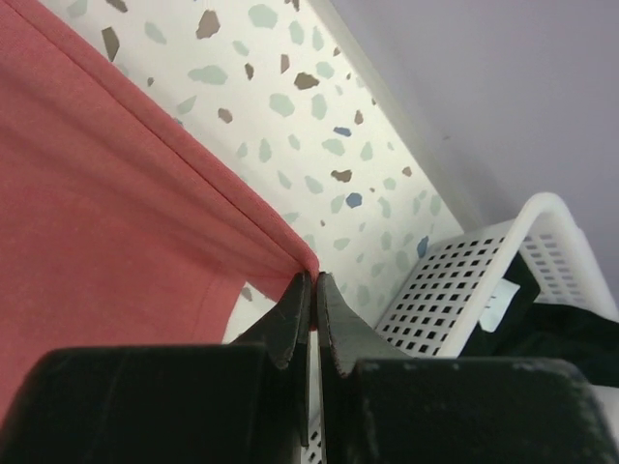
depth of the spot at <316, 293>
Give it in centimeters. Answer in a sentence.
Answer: Relative to the camera, the spot at <316, 293> sits at a depth of 12.6 centimeters.
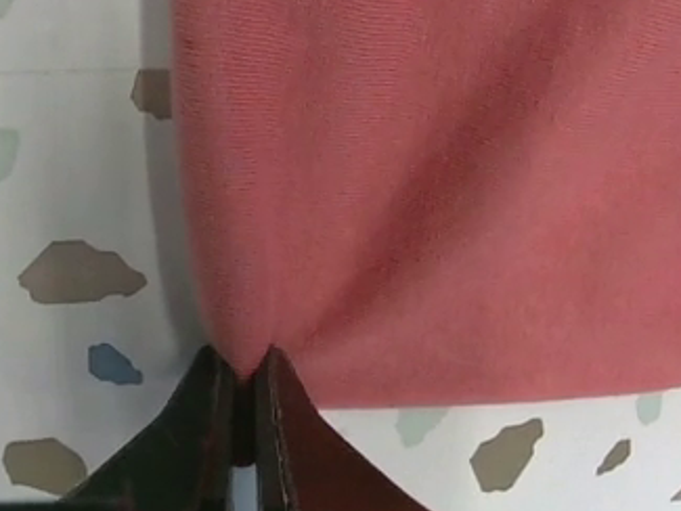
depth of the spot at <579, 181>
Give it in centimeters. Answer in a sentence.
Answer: Relative to the camera, the spot at <579, 181> sits at a depth of 15.5 centimeters.
